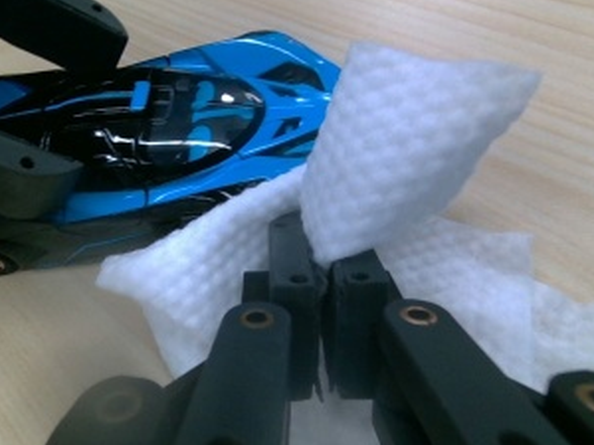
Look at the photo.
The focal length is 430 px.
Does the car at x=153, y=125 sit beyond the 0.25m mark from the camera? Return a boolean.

False

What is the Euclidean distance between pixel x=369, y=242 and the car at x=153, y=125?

0.069m

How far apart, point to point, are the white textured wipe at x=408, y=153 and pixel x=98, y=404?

0.054m

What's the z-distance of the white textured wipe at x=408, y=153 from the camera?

0.065m

